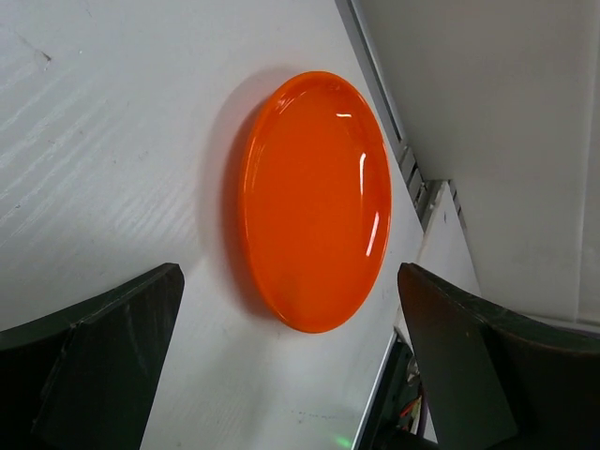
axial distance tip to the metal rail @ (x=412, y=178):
22 centimeters
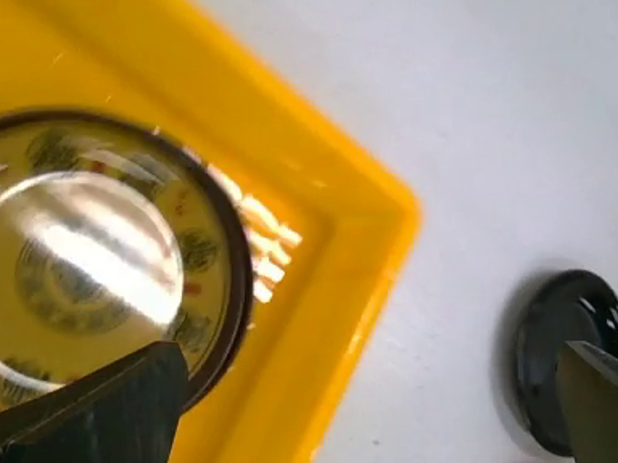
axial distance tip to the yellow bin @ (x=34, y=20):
19 centimeters
